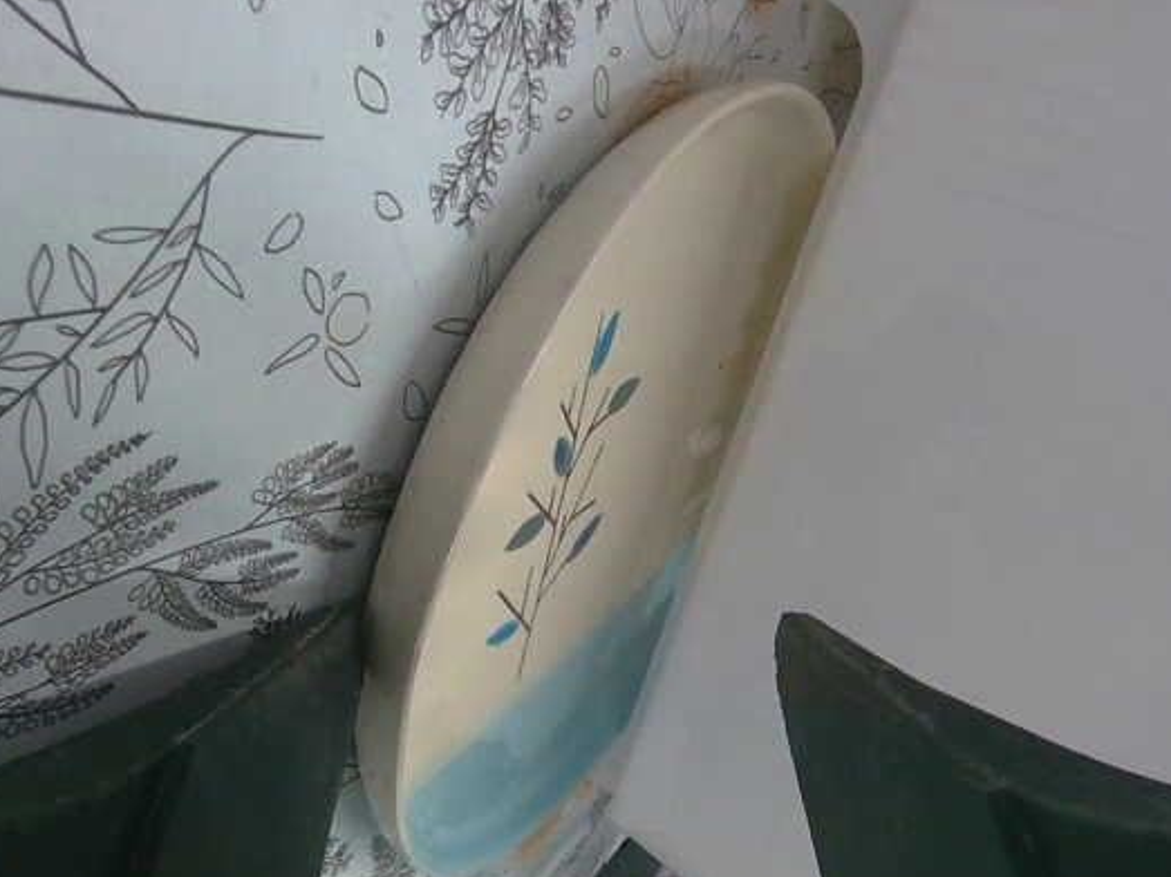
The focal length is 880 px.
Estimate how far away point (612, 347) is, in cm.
17.5
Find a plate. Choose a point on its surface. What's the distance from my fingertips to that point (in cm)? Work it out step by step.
Where the fingertips would meet: pixel (567, 626), depth ~ 14.9 cm
Plate: pixel (565, 466), depth ~ 18.1 cm
Forward = object depth - fingertip depth = 18.1 - 14.9 = 3.2 cm
Right of the fingertips ~ -0.1 cm
Down from the fingertips ~ -2.9 cm
Straight-line distance = sqrt(forward**2 + right**2 + down**2) = sqrt(3.2**2 + (-0.1)**2 + (-2.9)**2) = 4.3 cm
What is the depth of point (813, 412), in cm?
22.7
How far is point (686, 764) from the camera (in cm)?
26.7
